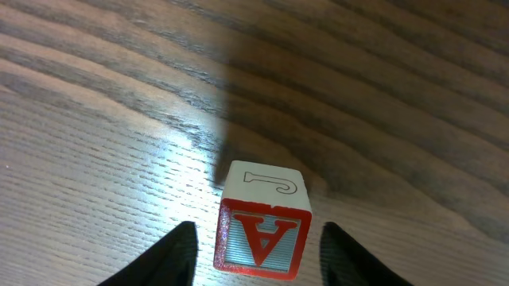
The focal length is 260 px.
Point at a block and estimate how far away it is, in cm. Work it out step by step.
Location: (264, 222)
Edges: (219, 214), (309, 228)
Apparent size = √((309 − 219)² + (228 − 214)²) = 91 px
Physical size ≈ 2.9 cm
Depth = focal length × physical size ÷ apparent size = 260 × 2.9 ÷ 91 = 8.3 cm
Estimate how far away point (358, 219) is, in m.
0.116
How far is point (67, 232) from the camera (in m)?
0.123
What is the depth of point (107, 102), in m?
0.102
